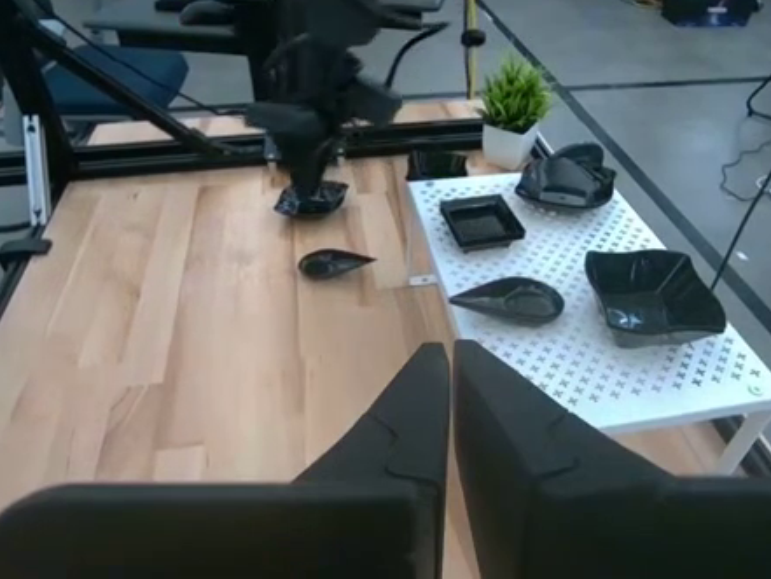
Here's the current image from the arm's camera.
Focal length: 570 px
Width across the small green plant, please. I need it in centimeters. 10.1 cm.
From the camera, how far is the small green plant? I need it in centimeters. 81.0 cm.
